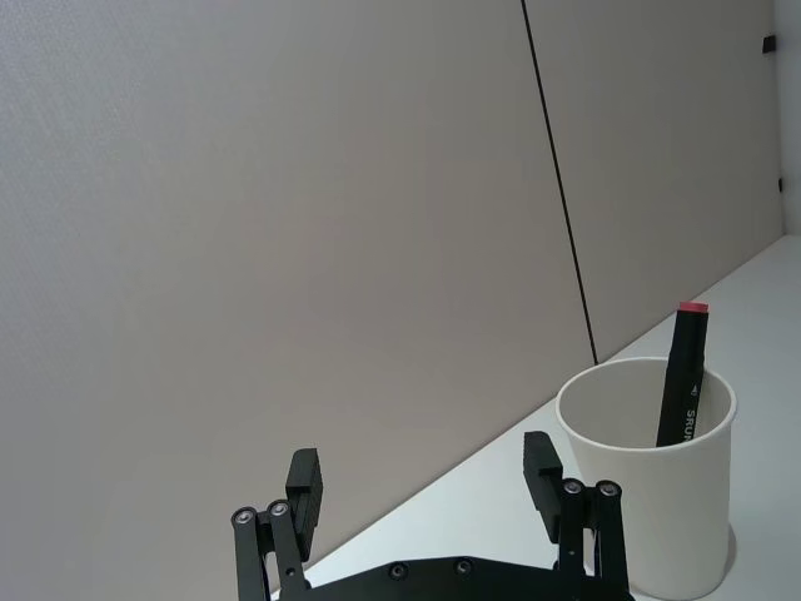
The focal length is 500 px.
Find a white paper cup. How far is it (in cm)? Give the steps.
Pixel: (673, 503)
Edge pixels: (581, 473), (728, 482)
Size in the image = √((728 − 581)² + (482 − 473)²) = 147 px
True size ≈ 7.2 cm
Depth = focal length × true size ÷ size in the image = 500 × 7.2 ÷ 147 = 24.5 cm
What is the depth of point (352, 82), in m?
0.34
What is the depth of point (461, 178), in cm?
40.1
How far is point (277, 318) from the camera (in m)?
0.34
